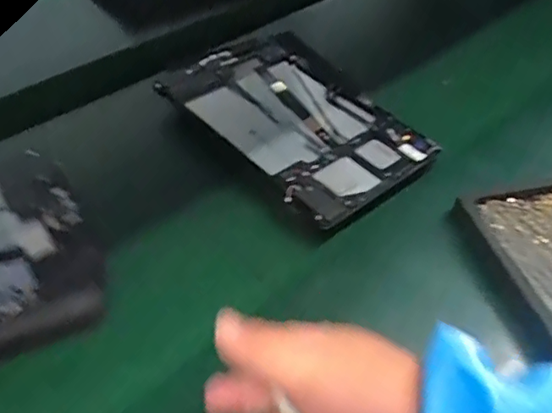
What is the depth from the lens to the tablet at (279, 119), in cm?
53.3
